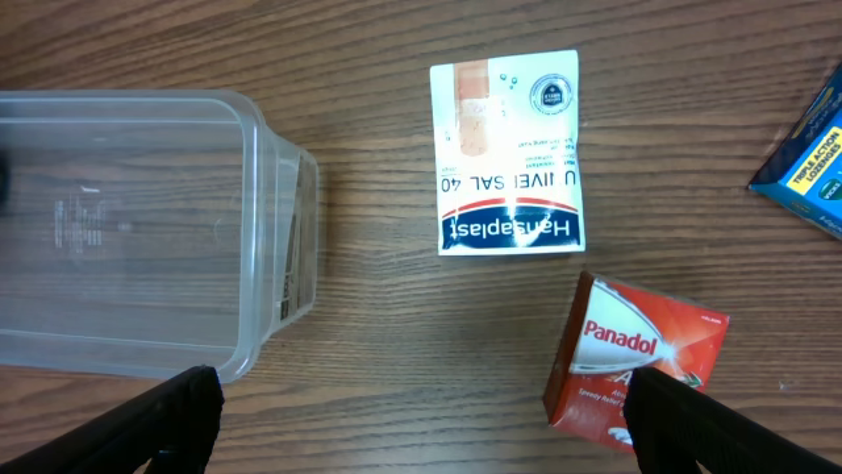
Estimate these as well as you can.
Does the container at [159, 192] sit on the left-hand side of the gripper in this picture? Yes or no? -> Yes
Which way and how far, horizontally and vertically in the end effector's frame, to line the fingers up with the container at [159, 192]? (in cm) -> You'd move 18.8 cm to the left and 2.9 cm down.
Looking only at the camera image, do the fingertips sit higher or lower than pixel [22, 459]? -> The fingertips are higher in the camera image.
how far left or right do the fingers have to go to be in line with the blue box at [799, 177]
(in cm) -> Estimate: 19.0 cm to the right.
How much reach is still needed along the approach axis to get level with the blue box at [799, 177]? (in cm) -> 13.4 cm along the approach axis.
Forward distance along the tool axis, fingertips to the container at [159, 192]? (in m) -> Roughly 0.219 m.
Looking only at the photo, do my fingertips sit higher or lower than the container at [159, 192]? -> The fingertips are lower in the photo.
